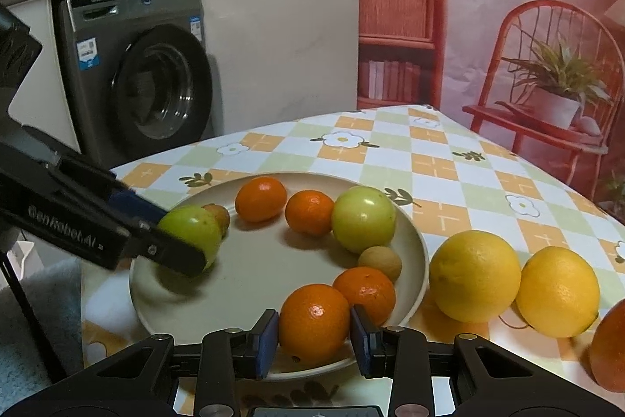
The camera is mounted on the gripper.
Q: How far does the camera sit from the plate at (x=262, y=263)? Answer in a sentence.
A: That's 9.1 inches.
Q: Verify: width of the glossy orange at (x=262, y=198) > 0.77 inches? (yes/no)
A: yes
Q: Compared to 3 inches, is the green fruit at (x=363, y=214) wider? (yes/no)
A: no
Q: Is the green fruit at (x=363, y=214) nearer to the camera than the glossy orange at (x=262, y=198), or the other way round? Tell me briefly.
A: The green fruit.
Q: Let me check the distance from the glossy orange at (x=262, y=198) to the plate at (x=262, y=263). Answer in a sentence.
A: It's about 2.1 inches.
